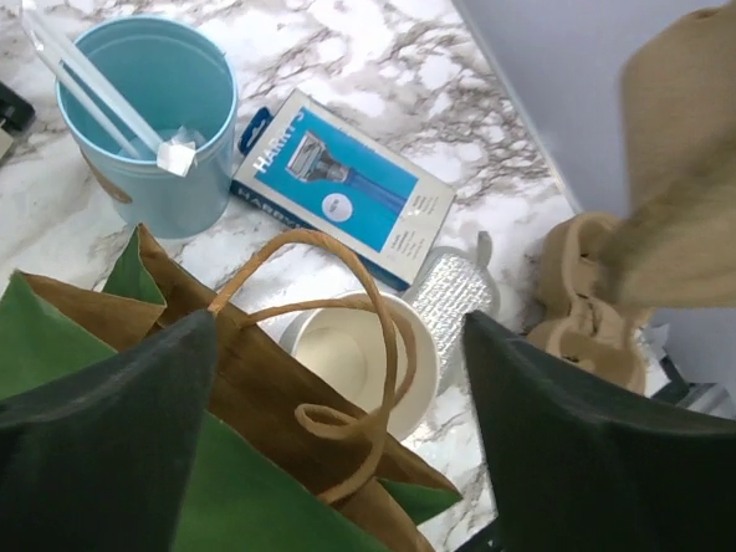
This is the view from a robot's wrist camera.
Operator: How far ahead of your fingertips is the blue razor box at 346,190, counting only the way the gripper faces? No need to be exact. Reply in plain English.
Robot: Only counting the approach direction, the blue razor box at 346,190 is forward of the fingertip plane by 10 in.
